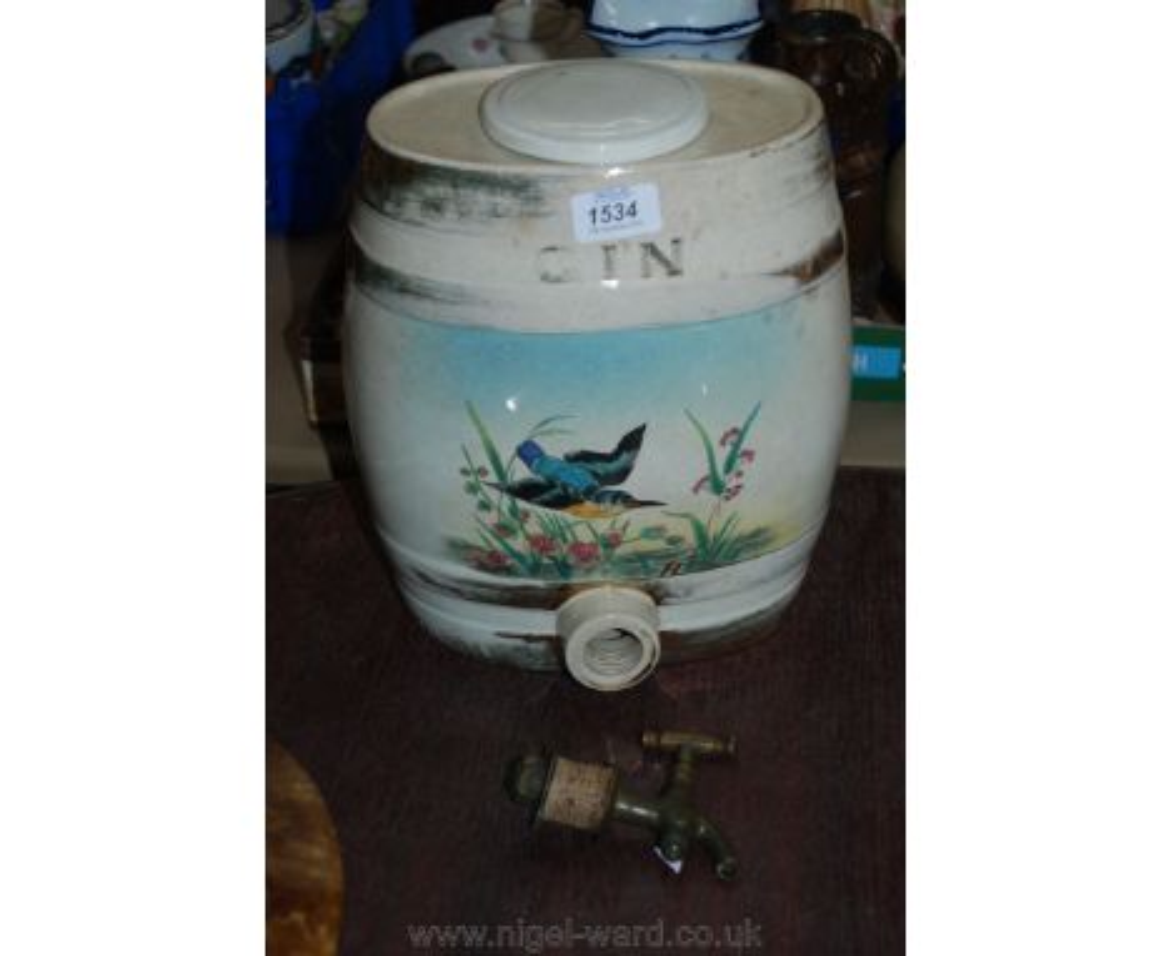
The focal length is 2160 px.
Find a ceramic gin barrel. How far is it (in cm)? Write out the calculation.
Location: (599, 356)
Edge pixels: (594, 686), (604, 61)
Apparent size = √((604 − 594)² + (686 − 61)²) = 625 px
Physical size ≈ 29.8 cm
Depth = focal length × physical size / apparent size = 2160 × 29.8 / 625 = 103.0 cm
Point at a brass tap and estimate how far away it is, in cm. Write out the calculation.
Location: (626, 807)
Edge pixels: (506, 779), (714, 824)
Apparent size = √((714 − 506)² + (824 − 779)²) = 213 px
Physical size ≈ 10.3 cm
Depth = focal length × physical size / apparent size = 2160 × 10.3 / 213 = 104.5 cm
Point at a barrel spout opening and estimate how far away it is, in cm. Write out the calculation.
Location: (609, 636)
Edge pixels: (596, 589), (624, 689)
Apparent size = √((624 − 596)² + (689 − 589)²) = 104 px
Physical size ≈ 5.2 cm
Depth = focal length × physical size / apparent size = 2160 × 5.2 / 104 = 108.0 cm
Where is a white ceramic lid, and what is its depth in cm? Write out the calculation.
Location: (594, 111)
Edge pixels: (481, 113), (706, 108)
Apparent size = √((706 − 481)² + (113 − 108)²) = 225 px
Physical size ≈ 10.6 cm
Depth = focal length × physical size / apparent size = 2160 × 10.6 / 225 = 101.8 cm
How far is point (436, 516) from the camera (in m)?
1.074
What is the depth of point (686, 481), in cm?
104.6
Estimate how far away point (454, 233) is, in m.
0.998
